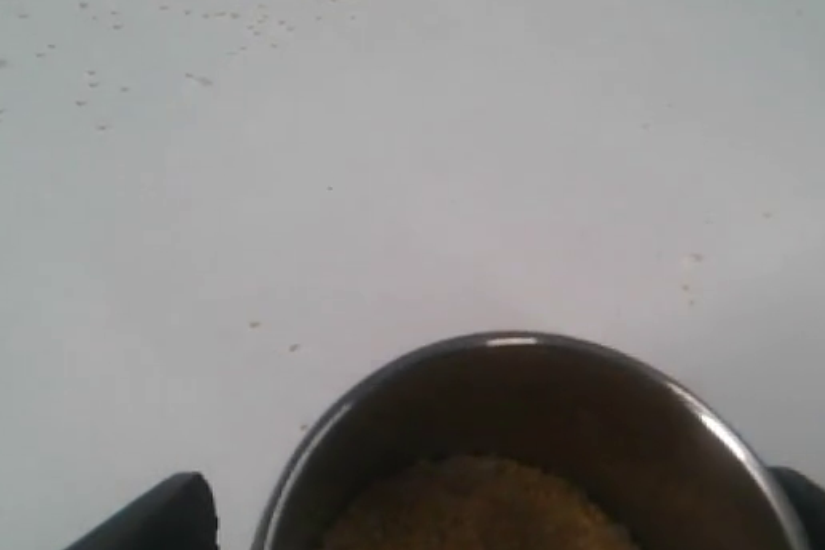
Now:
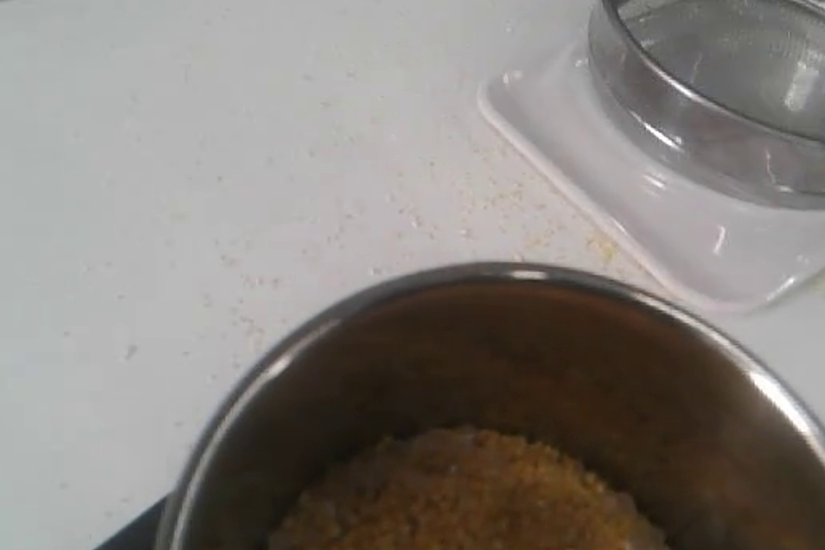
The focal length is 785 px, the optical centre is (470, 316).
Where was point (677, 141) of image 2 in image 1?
out of view
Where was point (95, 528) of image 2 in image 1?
out of view
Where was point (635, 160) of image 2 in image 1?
out of view
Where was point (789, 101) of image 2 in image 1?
out of view
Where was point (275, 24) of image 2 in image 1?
out of view
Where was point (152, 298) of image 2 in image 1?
out of view
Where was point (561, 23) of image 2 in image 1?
out of view
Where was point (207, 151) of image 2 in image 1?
out of view
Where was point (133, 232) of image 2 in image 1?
out of view
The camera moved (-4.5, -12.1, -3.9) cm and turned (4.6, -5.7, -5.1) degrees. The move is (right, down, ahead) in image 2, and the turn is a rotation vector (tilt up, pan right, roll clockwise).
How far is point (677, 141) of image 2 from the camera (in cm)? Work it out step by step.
Same point in image 1: out of view, so can't triangulate
Depth: about 39.4 cm
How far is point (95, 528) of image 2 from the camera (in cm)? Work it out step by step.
Same point in image 1: out of view, so can't triangulate
Depth: about 27.1 cm
